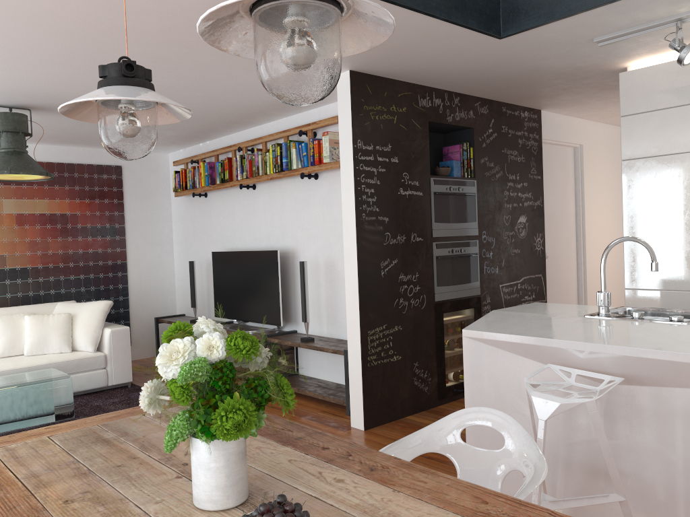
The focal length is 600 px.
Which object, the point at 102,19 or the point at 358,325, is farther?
the point at 358,325

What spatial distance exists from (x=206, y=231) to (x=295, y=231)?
1696mm

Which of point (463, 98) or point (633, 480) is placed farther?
point (463, 98)

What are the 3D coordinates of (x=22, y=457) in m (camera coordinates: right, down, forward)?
(-0.96, 0.60, 1.79)

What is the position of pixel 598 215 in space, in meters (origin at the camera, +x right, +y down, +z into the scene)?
(2.76, -0.47, 6.50)

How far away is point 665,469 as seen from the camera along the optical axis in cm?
238

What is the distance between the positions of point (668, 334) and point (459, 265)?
2.41m

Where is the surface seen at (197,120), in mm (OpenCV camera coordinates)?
(-1371, -1283, 5538)

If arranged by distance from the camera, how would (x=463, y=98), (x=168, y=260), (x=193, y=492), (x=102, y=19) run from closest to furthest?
(x=193, y=492)
(x=102, y=19)
(x=463, y=98)
(x=168, y=260)

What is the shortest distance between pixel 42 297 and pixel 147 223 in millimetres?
1462

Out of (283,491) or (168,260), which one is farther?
(168,260)

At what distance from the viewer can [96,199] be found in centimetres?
686

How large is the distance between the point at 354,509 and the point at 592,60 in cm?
377

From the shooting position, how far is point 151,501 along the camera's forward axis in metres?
1.44

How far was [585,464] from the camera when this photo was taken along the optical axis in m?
2.64

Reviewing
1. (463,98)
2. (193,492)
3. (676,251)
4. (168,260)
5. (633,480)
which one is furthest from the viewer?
(168,260)

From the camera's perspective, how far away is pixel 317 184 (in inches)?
208

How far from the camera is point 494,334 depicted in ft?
9.34

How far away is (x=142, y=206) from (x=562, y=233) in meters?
4.83

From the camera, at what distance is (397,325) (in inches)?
173

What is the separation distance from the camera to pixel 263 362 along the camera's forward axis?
1442 millimetres

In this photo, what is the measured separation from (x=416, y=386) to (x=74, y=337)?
3.22 metres

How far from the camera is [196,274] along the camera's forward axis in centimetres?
708
